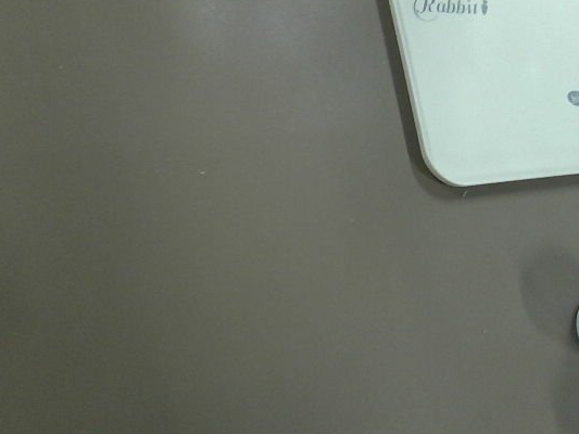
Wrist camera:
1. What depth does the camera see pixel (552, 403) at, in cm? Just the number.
41.0
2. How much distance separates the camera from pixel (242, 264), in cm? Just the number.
35.6
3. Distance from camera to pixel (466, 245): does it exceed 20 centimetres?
yes
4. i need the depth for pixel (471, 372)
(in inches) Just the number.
15.5
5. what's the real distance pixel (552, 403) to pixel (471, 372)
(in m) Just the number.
0.082
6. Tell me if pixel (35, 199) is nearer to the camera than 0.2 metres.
no
